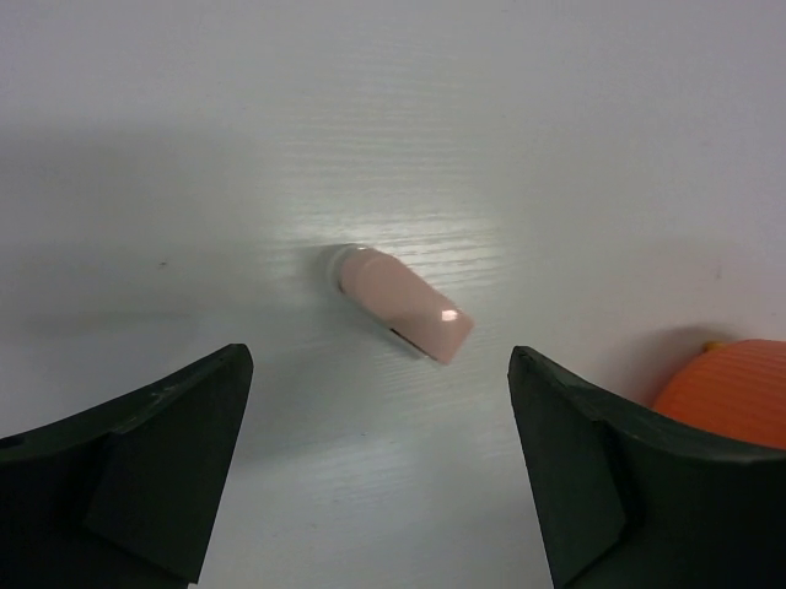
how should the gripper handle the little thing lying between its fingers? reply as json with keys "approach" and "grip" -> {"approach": "come straight down with the fingers lined up across its narrow sides", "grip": "close slowly and squeeze gently"}
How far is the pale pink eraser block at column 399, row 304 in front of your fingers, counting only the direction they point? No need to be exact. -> Projected onto the approach axis, the distance from the fingertips to the pale pink eraser block at column 399, row 304 comes to 32 mm.
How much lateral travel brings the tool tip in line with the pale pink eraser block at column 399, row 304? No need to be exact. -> The left/right gap between the gripper fingers and the pale pink eraser block at column 399, row 304 measures 7 mm to the right.
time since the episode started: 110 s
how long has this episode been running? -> it's been running for 110 seconds.
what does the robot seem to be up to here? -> reaching to pick up a small object
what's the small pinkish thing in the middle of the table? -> a small pinkish block, maybe an eraser
